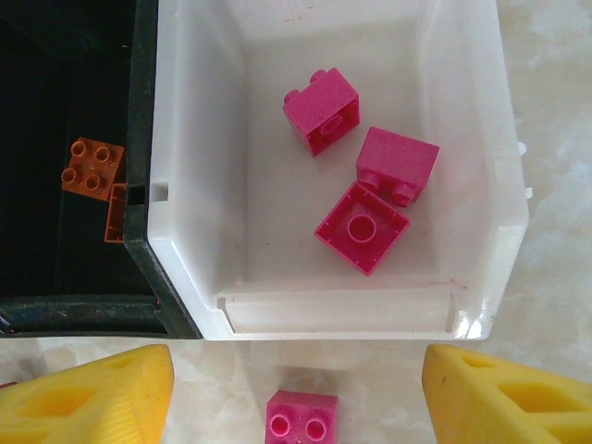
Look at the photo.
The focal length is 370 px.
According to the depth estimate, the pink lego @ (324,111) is 6.7 inches from the camera.
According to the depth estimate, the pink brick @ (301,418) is 6.4 inches from the camera.
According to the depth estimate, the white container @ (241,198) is 7.7 inches from the camera.
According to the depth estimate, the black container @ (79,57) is 8.9 inches from the camera.
